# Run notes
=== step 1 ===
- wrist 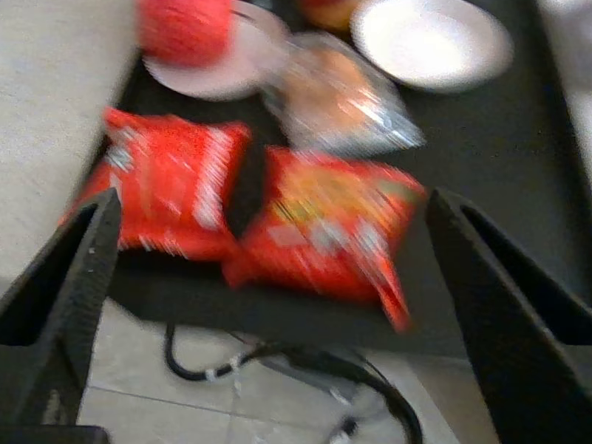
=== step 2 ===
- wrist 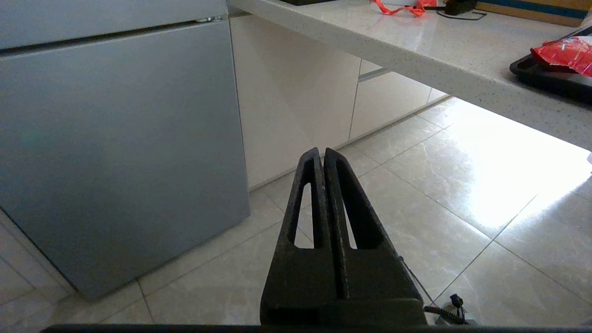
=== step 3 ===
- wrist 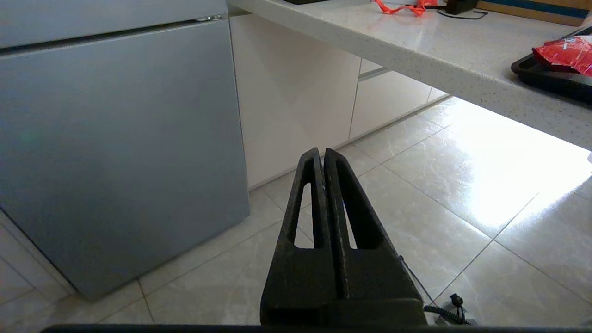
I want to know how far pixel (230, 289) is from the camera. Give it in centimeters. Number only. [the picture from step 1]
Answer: 28.0
